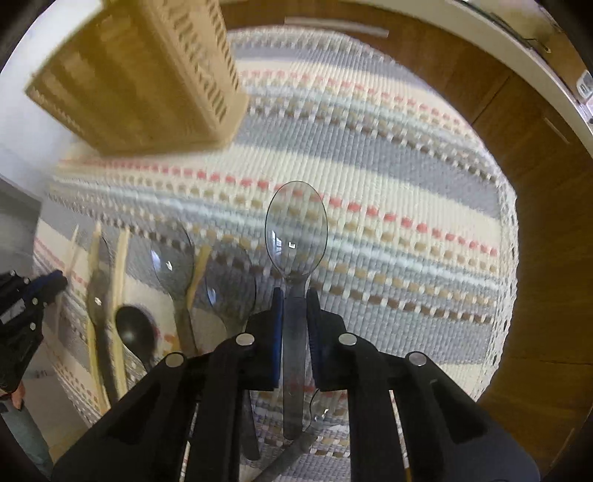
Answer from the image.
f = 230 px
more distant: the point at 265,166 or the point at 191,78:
the point at 265,166
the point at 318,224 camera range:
0.138m
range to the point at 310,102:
0.161m
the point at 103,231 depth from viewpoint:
0.146m
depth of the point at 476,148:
0.149m
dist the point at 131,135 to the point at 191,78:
0.085m
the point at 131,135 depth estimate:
0.130m
